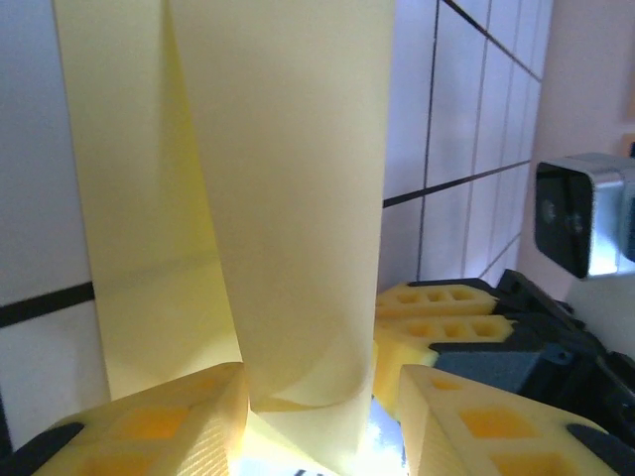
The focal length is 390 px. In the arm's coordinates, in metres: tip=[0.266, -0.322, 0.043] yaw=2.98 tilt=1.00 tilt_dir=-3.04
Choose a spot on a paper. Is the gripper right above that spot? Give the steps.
Paper: at (289, 198)
Where the gripper would land: (298, 374)
Offset right in the picture ≈ -0.004 m
Offset up in the picture ≈ 0.045 m
Picture right, in the arm's axes = (cos(yaw), sin(yaw)) = (cos(2.98), sin(2.98)) = (-0.987, 0.161)
Picture up, in the arm's axes = (-sin(yaw), cos(yaw)) = (-0.161, -0.987)
Move = offset right × picture right + offset up × picture up = -0.004 × (-0.987, 0.161) + 0.045 × (-0.161, -0.987) = (-0.003, -0.045) m
Target = tip + move = (0.266, -0.322) + (-0.003, -0.045) = (0.263, -0.367) m
Distance to move = √((-0.003)² + (-0.045)²) = 0.045 m
Lined up (within 0.02 m)? 0.045 ≥ 0.02, so no
